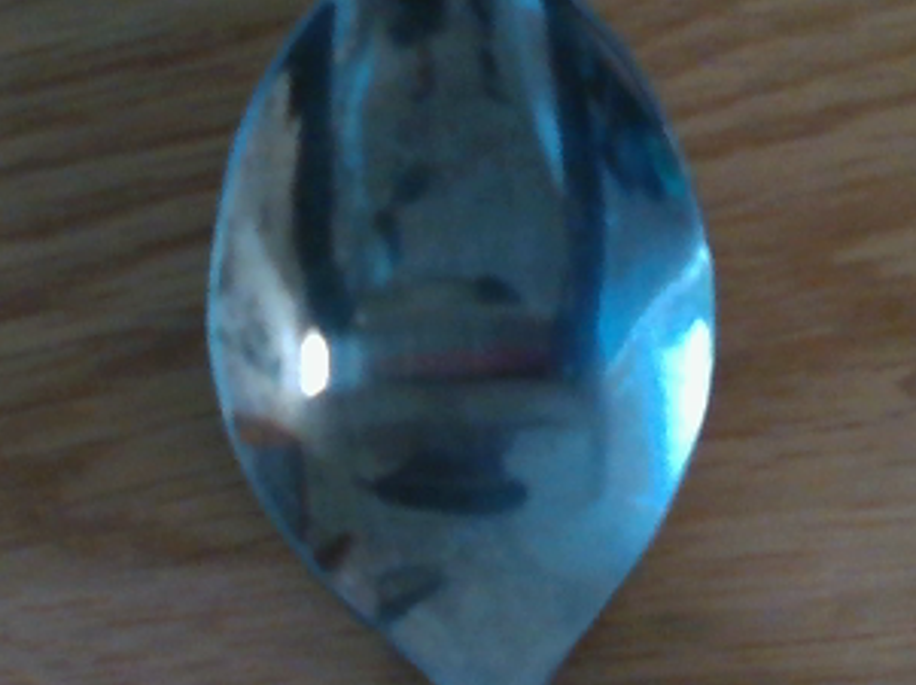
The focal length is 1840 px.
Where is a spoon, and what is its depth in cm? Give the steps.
Pixel: (458, 305)
Opposite edges: (240, 460), (658, 522)
Apparent span = sqrt((658 - 240)^2 + (522 - 460)^2) = 423 px
Real span ≈ 3.3 cm
Distance = focal length * real span / apparent span = 1840 * 3.3 / 423 = 14.4 cm
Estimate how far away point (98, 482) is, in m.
0.167
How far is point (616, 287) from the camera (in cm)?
14.2
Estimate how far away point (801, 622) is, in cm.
16.5
